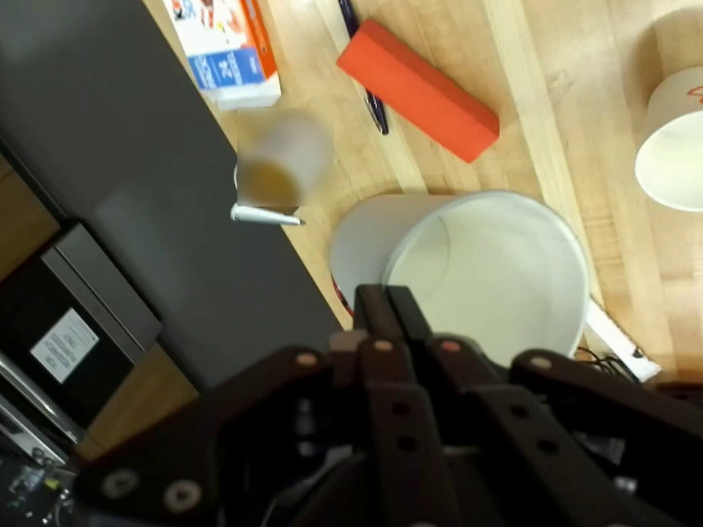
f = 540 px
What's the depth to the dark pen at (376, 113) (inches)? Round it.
20 in
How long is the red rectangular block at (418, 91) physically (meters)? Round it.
0.15 m
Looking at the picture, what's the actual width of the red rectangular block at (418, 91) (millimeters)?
46 mm
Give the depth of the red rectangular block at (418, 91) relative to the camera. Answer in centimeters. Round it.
45 cm
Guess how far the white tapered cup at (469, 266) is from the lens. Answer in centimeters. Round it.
24 cm
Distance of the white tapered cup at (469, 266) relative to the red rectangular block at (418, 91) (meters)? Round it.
0.25 m
